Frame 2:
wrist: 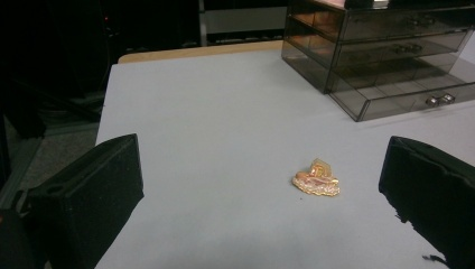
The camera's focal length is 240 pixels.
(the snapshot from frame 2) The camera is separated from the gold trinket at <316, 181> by 8.2 inches.
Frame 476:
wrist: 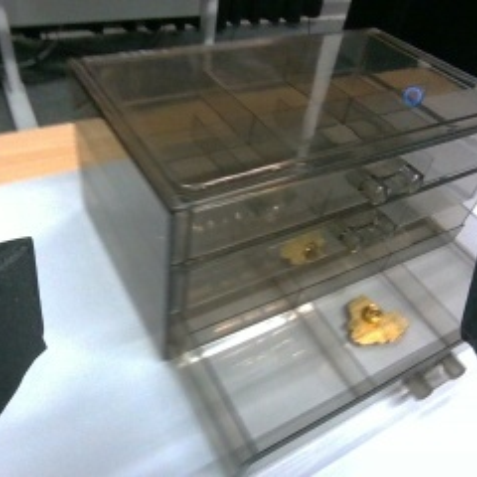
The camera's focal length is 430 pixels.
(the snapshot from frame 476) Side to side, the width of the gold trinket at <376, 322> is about 0.9 inches.
